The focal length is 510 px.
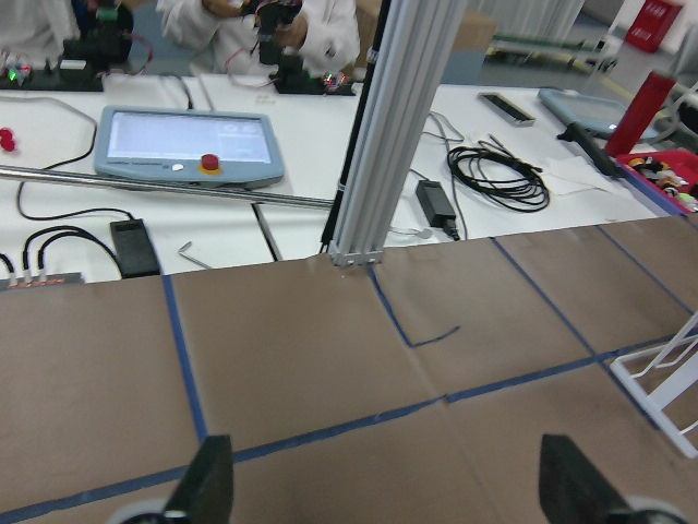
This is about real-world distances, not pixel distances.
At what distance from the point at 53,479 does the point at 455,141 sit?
1017mm

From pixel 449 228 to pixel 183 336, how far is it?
0.52 meters

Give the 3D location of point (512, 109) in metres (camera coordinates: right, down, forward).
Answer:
(0.433, -0.417, 1.368)

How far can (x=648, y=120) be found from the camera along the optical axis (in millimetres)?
1233

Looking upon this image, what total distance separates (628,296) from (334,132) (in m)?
0.64

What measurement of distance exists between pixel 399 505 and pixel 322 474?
7.4cm

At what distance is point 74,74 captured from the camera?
94.9 cm

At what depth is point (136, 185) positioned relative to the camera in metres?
0.73

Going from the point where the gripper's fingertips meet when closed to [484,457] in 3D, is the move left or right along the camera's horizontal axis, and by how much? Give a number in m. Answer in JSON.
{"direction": "right", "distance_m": 0.121}

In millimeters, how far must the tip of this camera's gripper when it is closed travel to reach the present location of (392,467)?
345

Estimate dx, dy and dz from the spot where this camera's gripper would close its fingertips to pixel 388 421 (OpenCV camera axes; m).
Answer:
(0.025, 0.102, 0.350)

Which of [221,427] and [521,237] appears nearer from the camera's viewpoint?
[221,427]

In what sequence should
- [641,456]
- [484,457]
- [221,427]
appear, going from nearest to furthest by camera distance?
[221,427]
[484,457]
[641,456]

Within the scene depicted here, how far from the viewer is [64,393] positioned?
45.6 centimetres

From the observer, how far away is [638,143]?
4.453ft

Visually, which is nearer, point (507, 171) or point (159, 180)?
point (159, 180)

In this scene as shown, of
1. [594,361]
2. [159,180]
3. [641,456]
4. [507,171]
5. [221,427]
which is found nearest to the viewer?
[221,427]

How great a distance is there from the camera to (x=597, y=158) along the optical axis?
1.24 metres

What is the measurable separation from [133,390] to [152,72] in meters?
0.90

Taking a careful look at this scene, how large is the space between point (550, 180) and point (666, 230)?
0.907ft

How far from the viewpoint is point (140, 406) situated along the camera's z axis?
0.46 metres

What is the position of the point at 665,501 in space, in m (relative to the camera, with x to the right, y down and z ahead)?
(0.323, 0.244, 0.517)

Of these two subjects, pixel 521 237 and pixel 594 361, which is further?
pixel 521 237

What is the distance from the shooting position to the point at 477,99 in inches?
54.71

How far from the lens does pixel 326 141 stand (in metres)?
1.04

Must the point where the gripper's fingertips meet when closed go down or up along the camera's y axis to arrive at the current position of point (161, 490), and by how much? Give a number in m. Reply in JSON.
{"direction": "down", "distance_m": 0.129}

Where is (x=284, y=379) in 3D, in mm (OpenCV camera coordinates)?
(-69, 118, 519)
